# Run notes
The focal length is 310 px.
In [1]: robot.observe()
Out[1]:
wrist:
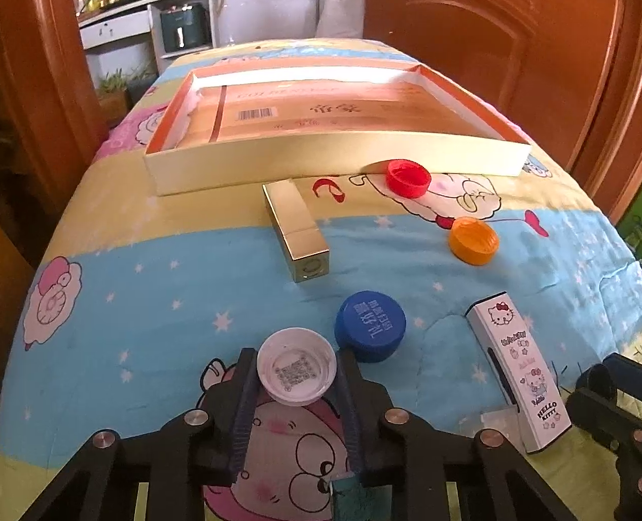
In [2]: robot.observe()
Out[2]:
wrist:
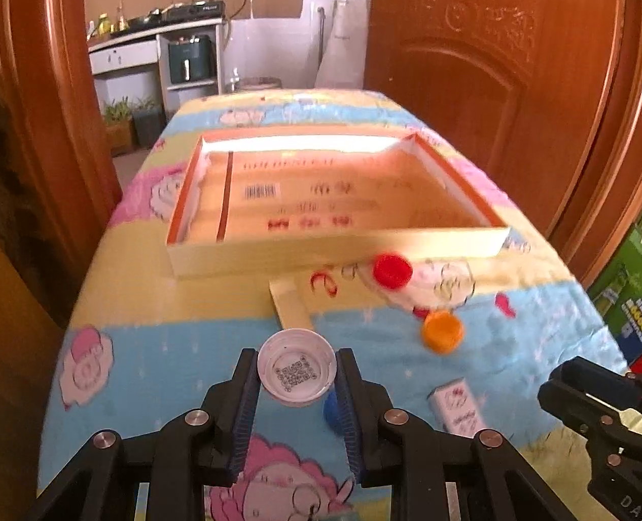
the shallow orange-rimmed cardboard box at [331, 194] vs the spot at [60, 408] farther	the shallow orange-rimmed cardboard box at [331, 194]
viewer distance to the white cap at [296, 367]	11.5 cm
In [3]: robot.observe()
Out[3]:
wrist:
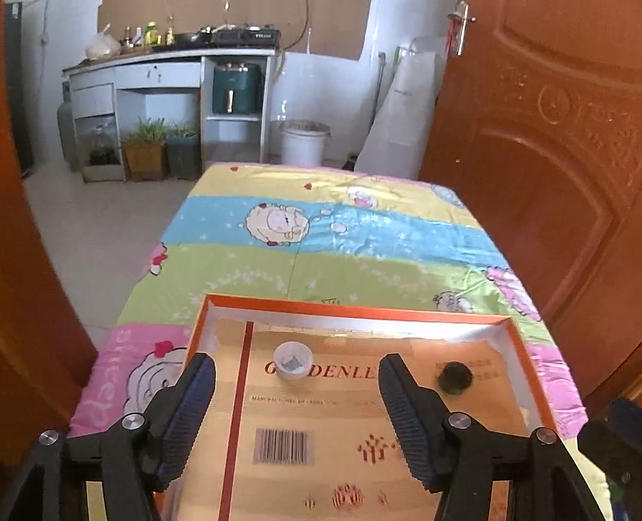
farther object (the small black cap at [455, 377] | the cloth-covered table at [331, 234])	the cloth-covered table
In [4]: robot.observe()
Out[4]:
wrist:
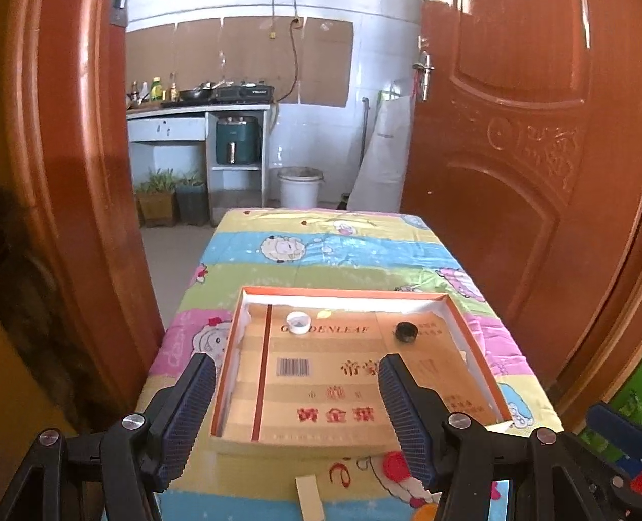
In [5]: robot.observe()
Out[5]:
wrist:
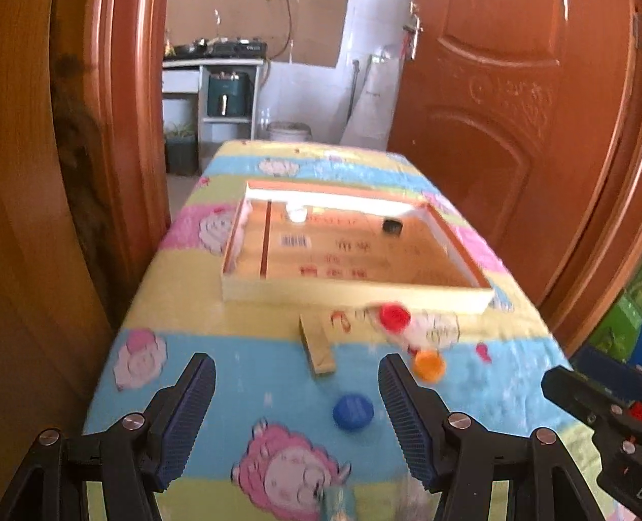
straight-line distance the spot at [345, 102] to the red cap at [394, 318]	218.9 cm
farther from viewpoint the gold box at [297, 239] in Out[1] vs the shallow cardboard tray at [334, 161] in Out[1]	the shallow cardboard tray
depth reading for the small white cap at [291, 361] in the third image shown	23.5 cm
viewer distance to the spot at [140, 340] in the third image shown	23.5 cm
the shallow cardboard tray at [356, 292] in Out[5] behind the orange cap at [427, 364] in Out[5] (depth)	4.3 cm
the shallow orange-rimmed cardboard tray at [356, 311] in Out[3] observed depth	26.6 cm
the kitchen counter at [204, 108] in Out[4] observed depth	145.1 cm
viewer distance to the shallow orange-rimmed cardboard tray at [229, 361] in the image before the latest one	31.4 cm
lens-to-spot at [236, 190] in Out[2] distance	31.7 cm
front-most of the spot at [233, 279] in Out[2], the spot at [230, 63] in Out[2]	the spot at [233, 279] in Out[2]
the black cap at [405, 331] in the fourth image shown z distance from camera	39.2 cm
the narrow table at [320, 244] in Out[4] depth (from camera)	61.1 cm
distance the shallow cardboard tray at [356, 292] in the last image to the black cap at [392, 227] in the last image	18.0 cm
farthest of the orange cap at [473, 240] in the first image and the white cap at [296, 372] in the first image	the orange cap
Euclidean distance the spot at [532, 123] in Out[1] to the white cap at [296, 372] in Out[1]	74.6 cm
